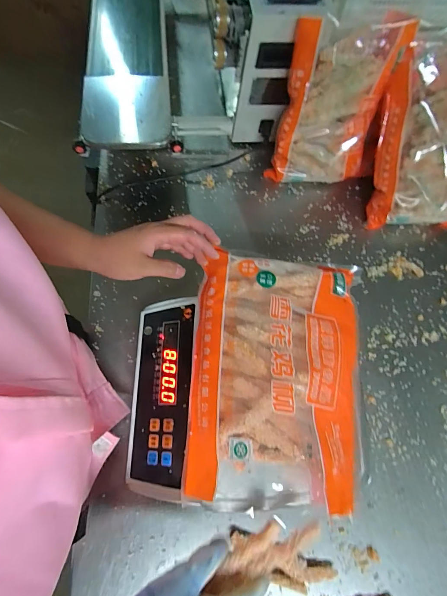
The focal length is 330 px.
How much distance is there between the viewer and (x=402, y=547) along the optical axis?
522mm

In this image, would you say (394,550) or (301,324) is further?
(394,550)

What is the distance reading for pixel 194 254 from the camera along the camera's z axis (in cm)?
44.8

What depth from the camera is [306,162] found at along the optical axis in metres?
0.691

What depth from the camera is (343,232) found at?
713 mm

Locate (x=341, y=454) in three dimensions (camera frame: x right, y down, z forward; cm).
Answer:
(13.6, 18.0, 39.8)

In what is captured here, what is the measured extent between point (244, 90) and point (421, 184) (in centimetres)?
39.9

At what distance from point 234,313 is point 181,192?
0.381 m

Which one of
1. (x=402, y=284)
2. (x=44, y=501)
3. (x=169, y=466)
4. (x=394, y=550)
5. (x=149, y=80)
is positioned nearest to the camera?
(x=44, y=501)

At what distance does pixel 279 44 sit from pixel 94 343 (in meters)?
0.620

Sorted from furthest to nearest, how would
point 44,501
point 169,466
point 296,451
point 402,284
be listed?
point 402,284, point 169,466, point 296,451, point 44,501

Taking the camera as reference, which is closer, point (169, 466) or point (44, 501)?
point (44, 501)

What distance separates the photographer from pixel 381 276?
68.5 cm

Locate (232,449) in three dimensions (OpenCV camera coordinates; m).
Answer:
(0.009, 0.160, 0.356)

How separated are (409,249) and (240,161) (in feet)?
1.353

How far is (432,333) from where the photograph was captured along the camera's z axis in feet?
2.124

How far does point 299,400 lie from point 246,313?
0.120 metres

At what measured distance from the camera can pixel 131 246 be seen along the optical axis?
1.251 ft

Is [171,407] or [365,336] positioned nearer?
[171,407]

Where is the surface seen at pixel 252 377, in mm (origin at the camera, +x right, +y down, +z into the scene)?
(34, 96, 410)

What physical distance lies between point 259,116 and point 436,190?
1.276ft

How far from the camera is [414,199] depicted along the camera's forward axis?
2.163 feet

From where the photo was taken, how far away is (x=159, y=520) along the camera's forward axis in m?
0.490
